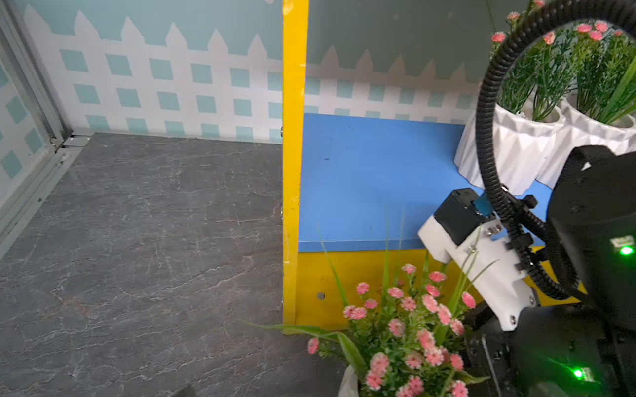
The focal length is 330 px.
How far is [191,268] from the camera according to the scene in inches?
16.48

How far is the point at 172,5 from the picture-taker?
20.95 inches

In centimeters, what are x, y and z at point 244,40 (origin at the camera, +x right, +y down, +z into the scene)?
(-11.1, -23.2, 56.2)

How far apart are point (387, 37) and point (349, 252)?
1.371ft

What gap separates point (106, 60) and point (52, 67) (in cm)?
8.1

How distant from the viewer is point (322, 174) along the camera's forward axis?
33.8 cm

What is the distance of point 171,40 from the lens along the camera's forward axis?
1.837 feet

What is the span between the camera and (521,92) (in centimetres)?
30.3

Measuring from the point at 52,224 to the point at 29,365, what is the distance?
0.18 m

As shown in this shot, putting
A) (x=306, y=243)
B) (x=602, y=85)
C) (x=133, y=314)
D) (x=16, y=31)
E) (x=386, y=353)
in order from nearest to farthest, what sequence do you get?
(x=386, y=353)
(x=306, y=243)
(x=602, y=85)
(x=133, y=314)
(x=16, y=31)

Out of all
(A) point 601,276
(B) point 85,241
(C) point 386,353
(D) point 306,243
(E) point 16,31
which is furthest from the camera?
(E) point 16,31

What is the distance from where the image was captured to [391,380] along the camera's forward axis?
7.16 inches

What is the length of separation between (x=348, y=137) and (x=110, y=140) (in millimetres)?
416

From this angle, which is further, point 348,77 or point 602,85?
point 348,77

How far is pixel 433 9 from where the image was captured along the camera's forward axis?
21.21 inches

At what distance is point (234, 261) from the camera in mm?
430

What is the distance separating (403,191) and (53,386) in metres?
0.36

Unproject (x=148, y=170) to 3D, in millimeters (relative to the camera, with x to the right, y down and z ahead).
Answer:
(-250, -37, 544)

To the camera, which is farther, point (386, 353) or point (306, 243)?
point (306, 243)

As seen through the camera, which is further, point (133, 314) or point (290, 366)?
point (133, 314)

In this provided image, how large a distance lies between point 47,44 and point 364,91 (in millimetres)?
484

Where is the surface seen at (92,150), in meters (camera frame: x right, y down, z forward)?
(-0.341, -0.066, 0.569)

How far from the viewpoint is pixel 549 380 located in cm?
14.5
